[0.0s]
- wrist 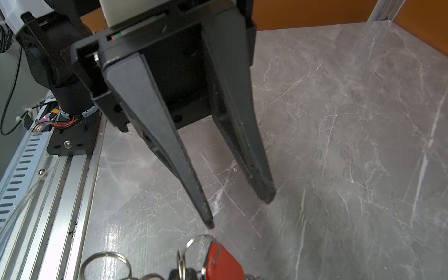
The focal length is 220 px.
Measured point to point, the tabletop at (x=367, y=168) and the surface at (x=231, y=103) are 31.2 cm apart.
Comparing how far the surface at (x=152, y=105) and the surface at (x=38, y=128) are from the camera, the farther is the surface at (x=38, y=128).
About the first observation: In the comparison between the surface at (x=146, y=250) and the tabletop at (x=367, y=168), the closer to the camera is the surface at (x=146, y=250).
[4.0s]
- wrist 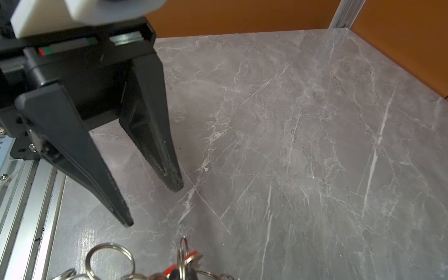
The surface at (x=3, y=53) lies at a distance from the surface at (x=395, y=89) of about 62.7 cm.
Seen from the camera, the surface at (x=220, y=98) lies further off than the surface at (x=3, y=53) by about 34.4 cm.
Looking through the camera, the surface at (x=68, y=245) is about 21.3 cm away.
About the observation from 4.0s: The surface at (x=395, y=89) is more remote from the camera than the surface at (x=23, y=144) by 25.4 cm.
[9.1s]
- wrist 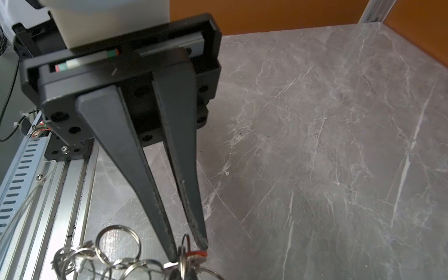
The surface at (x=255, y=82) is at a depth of 47.5 cm.
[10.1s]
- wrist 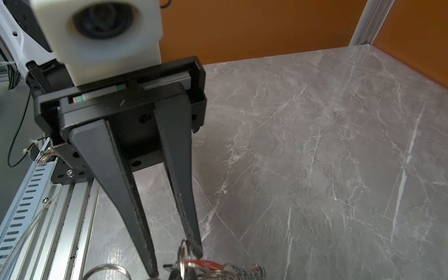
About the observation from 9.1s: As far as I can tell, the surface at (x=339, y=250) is 27.6 cm from the camera.
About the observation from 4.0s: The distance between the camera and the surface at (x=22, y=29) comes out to 8.5 cm.
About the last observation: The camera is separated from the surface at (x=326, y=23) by 71.7 cm.
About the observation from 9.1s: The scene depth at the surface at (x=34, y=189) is 26.5 cm.
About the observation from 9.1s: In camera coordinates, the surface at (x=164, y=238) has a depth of 9.1 cm.
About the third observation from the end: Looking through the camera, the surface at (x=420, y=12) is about 59.8 cm away.
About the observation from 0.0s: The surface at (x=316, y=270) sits 24.3 cm from the camera.
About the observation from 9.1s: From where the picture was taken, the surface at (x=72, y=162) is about 30.3 cm away.
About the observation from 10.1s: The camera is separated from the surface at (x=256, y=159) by 38.3 cm.
